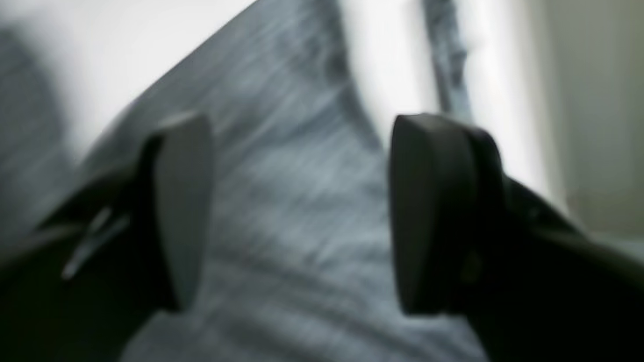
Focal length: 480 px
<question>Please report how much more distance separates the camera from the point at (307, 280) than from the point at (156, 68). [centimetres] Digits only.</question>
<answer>7.4</answer>
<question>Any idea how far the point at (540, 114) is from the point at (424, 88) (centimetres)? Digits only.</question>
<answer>28.1</answer>
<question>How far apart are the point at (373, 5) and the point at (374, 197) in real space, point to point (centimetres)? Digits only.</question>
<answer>15.2</answer>
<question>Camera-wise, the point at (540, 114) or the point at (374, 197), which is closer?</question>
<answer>point at (374, 197)</answer>
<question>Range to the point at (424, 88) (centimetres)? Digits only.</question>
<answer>43.1</answer>
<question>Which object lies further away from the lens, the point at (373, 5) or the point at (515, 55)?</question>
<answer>point at (515, 55)</answer>
